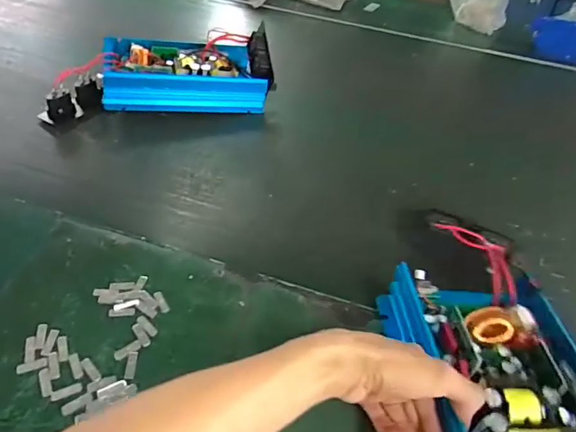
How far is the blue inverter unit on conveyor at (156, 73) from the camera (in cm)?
80.9
